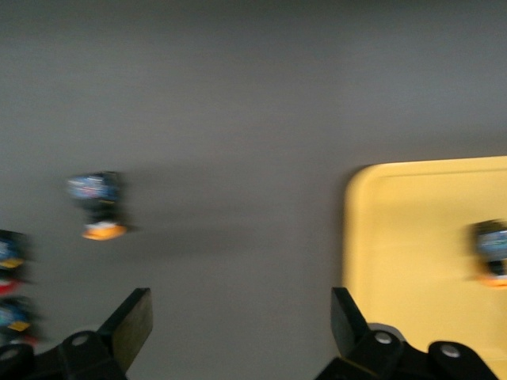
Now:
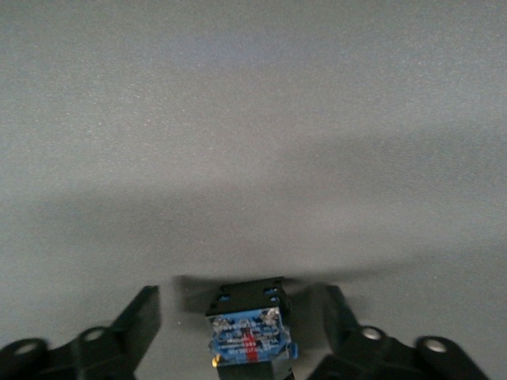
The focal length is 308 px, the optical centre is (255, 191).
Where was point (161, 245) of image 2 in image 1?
[58, 156]
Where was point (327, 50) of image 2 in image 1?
[118, 80]
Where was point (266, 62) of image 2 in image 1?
[95, 83]
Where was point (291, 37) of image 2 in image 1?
[103, 74]
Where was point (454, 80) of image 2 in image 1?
[165, 95]
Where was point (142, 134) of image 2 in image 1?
[47, 108]
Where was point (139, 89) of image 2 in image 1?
[44, 89]
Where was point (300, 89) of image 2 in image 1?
[109, 95]
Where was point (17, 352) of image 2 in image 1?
on the gripper
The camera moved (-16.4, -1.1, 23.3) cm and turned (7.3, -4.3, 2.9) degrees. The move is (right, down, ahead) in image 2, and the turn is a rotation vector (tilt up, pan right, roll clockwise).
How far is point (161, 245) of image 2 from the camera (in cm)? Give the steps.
Same point in image 1: (58, 156)
Lens distortion: small
Corrected for the turn = (58, 156) rotated by (-7.3, 4.3, -2.9) degrees = (89, 205)
Parallax in x = 89 - 161 = -72 px
Pixels from centre = 89 - 255 = -166 px
Depth = (focal length * move right - pixels from centre * move ahead) / parallax = (308 * (-16.4) - (-166) * 23.3) / (-72) = (-5051.2 - (-3867.8)) / (-72) = -1183.4 / (-72) = 16.4 cm
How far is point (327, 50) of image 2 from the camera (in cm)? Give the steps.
Same point in image 1: (118, 80)
Lens distortion: small
Corrected for the turn = (118, 80) rotated by (-7.3, 4.3, -2.9) degrees = (145, 131)
Parallax in x = 145 - 327 = -182 px
Pixels from centre = 145 - 255 = -110 px
Depth = (focal length * move right - pixels from centre * move ahead) / parallax = (308 * (-16.4) - (-110) * 23.3) / (-182) = (-5051.2 - (-2563)) / (-182) = -2488.2 / (-182) = 13.7 cm
